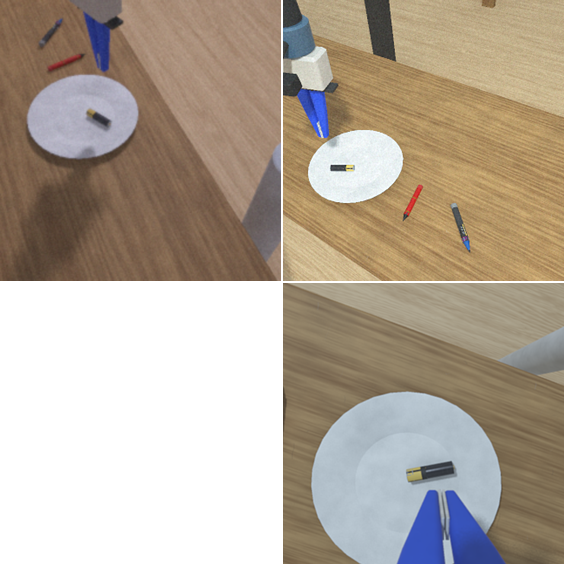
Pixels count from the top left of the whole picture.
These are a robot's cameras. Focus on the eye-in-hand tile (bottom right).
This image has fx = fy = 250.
Work out which of point x=362, y=509 and point x=546, y=288 is closer to the camera. point x=362, y=509
I want to know how far the battery near x=430, y=471 is from the plate near x=378, y=463. (in inches) approx. 2.3 in
please estimate depth for the battery near x=430, y=471
(in inches) approx. 10.4 in
Looking at this photo, is point x=373, y=308 or point x=458, y=465 farther from where the picture was taken? point x=373, y=308
What's the distance from my viewpoint to point x=446, y=541? (in inches) approx. 11.0 in
camera to the plate near x=378, y=463 distance pls
(in inches) approx. 10.9 in
depth from camera for point x=321, y=402
(in inches) approx. 10.8 in
How far is point x=490, y=504 from where the picture was taken? (in inches) approx. 10.7 in
